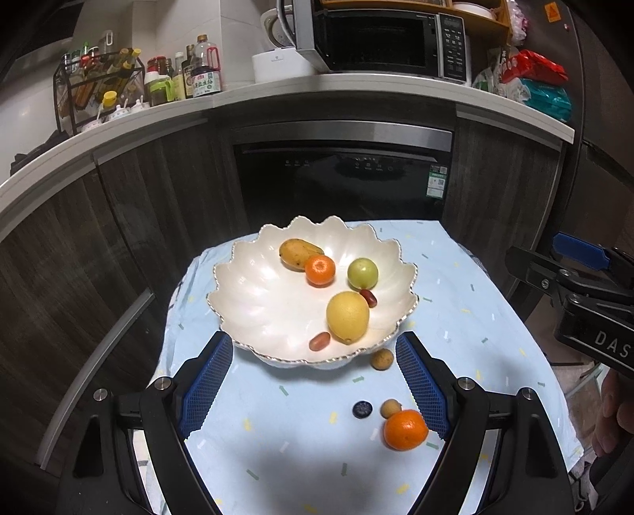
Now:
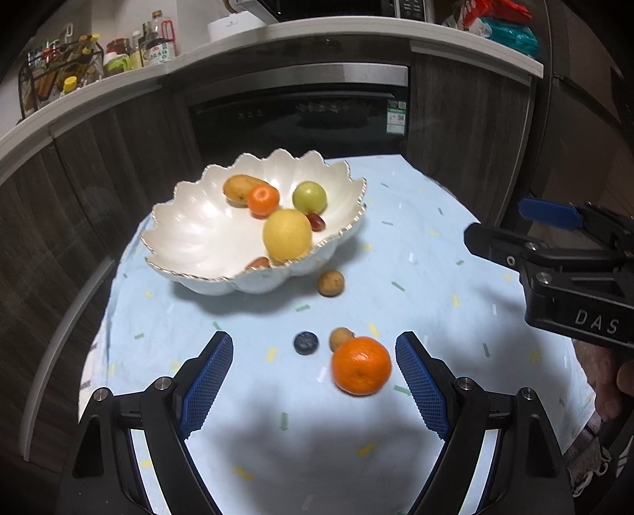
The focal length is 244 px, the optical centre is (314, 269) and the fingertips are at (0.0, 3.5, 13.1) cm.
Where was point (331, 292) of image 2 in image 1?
[383, 367]
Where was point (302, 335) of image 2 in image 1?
[360, 404]
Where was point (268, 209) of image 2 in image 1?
[325, 280]
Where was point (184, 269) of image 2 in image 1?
[251, 337]
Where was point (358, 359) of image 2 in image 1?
[406, 427]
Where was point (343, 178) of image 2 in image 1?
[394, 258]
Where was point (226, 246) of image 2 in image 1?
[287, 313]
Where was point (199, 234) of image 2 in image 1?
[259, 296]
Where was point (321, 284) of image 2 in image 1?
[375, 361]
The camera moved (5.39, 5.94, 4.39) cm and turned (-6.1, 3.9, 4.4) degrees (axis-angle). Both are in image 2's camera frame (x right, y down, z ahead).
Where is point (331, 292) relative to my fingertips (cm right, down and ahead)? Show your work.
Match in image 1: (383, 367)
Lens distortion: too large to triangulate
Depth by eye ≈ 23.7 cm
Right of the camera = (x - centre x) * depth / focal length = (331 - 314) * 23.7 / 244 = 1.7 cm
Down from the camera = (y - centre y) * depth / focal length = (292 - 269) * 23.7 / 244 = 2.2 cm
From the fingertips = (right, down, depth) - fingertips = (1.7, 2.2, 23.7) - (0.0, 3.5, 13.1) = (1.7, -1.3, 10.6) cm
If I closed now, would that point be between the fingertips? no
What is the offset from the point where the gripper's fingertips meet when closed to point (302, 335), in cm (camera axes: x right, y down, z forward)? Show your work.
Match in image 1: (360, 404)
Lens distortion: too large to triangulate
Depth by eye ≈ 20.4 cm
Right of the camera ≈ -1.0 cm
Down from the camera ≈ 5.7 cm
From the fingertips = (right, down, depth) - fingertips = (-1.0, 5.7, 20.4) - (0.0, 3.5, 13.1) = (-1.0, 2.2, 7.3) cm
If I closed now, would that point be between the fingertips? no
